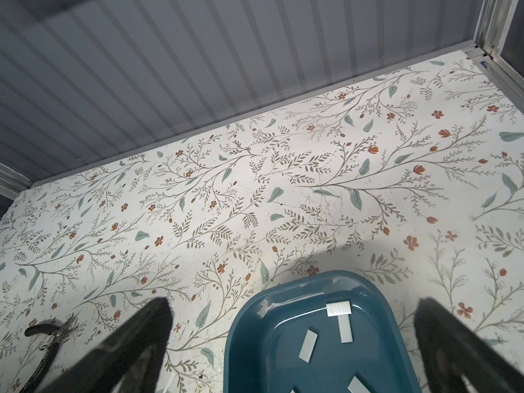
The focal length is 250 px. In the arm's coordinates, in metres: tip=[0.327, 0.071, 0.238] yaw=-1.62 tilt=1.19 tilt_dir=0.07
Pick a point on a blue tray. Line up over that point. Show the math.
Blue tray: pixel (265, 369)
Spot straight below the gripper: (354, 366)
Offset right in the picture ≈ -0.096 m
Offset up in the picture ≈ 0.000 m
Picture right, in the arm's axes = (cos(yaw), sin(yaw)) = (cos(-1.62), sin(-1.62)) = (-0.049, -0.999)
Picture up, in the arm's axes = (-sin(yaw), cos(yaw)) = (0.999, -0.049)
Move = offset right * picture right + offset up * picture up = -0.096 * (-0.049, -0.999) + 0.000 * (0.999, -0.049) = (0.005, 0.096) m
Goal = tip + move = (0.327, 0.071) + (0.005, 0.096) = (0.332, 0.167) m
Distance to move = sqrt(0.005^2 + 0.096^2) = 0.096 m
Lined up to begin with (within 0.02 m)? 0.096 >= 0.02, so no
